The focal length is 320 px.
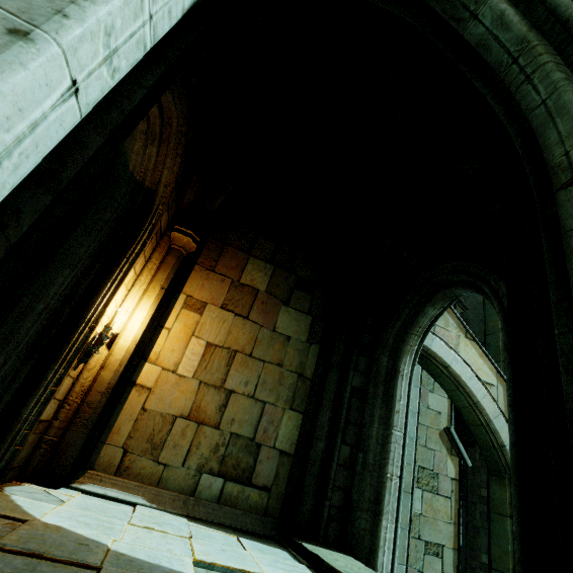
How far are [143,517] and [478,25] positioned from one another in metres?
6.45

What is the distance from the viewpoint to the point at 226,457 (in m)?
5.89

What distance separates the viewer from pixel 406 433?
237 inches

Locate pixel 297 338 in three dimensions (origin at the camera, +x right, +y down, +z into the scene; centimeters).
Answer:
(25, 117, 722)

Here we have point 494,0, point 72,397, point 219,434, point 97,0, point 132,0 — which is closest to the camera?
point 97,0

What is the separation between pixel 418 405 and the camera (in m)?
11.4

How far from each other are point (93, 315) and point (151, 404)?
2014 millimetres

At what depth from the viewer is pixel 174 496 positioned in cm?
534

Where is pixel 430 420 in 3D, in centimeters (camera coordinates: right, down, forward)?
(520, 484, 1139)

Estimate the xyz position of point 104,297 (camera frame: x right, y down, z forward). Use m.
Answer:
(-2.70, 0.17, 4.96)

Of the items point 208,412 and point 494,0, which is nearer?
point 494,0

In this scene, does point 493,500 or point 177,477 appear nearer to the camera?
point 177,477

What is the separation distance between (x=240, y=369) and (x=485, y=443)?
19.2 feet

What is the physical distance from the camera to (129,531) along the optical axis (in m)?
3.73

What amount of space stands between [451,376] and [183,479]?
6.00 metres

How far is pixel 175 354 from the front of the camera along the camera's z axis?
6.31 m

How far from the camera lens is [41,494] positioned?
424 centimetres

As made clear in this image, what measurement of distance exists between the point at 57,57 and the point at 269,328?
251 inches

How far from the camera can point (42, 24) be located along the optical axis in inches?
36.4

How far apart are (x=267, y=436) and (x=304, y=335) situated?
2.21 meters

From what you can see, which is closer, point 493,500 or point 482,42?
point 482,42

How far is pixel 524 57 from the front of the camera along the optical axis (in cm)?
237

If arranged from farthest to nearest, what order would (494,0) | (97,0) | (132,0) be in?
(494,0) > (132,0) > (97,0)
